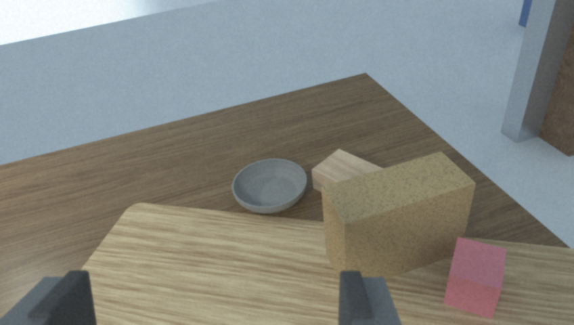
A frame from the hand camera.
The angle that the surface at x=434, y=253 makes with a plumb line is 0 degrees.
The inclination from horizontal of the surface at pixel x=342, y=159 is 0 degrees.
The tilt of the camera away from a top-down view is 53 degrees.
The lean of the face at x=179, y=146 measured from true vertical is 90 degrees.
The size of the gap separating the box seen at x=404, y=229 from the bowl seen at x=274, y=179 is 7.1 centimeters.
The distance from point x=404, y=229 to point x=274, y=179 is 21.1 centimeters.
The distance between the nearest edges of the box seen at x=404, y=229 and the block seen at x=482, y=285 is 1.0 centimeters.
